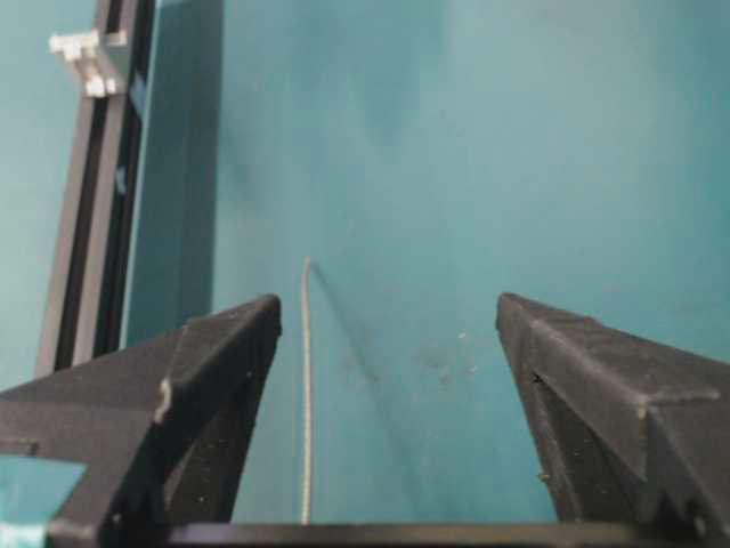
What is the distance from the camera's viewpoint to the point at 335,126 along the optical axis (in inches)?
12.89

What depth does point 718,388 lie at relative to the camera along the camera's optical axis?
0.088 m

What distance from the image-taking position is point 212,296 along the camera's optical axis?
0.963 feet

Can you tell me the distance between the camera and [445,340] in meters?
0.275

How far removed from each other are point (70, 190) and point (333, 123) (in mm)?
115

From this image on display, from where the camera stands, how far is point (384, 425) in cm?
26.2

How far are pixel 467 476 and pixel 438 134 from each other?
14.8 cm

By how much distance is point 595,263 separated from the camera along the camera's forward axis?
284 mm

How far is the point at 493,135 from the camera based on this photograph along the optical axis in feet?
1.041

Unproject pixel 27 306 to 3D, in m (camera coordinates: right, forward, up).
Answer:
(-0.134, 0.299, -0.009)

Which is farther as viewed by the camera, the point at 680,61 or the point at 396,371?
the point at 680,61

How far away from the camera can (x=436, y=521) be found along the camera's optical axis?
0.804ft

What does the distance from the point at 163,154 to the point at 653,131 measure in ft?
0.690

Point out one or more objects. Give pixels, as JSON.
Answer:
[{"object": "wire", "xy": [306, 389]}]

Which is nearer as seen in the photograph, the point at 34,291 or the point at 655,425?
the point at 655,425

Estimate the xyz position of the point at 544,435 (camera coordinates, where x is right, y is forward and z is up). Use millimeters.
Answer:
(32, 130, -26)

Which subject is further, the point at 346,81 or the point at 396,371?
the point at 346,81

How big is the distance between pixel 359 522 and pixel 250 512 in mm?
38
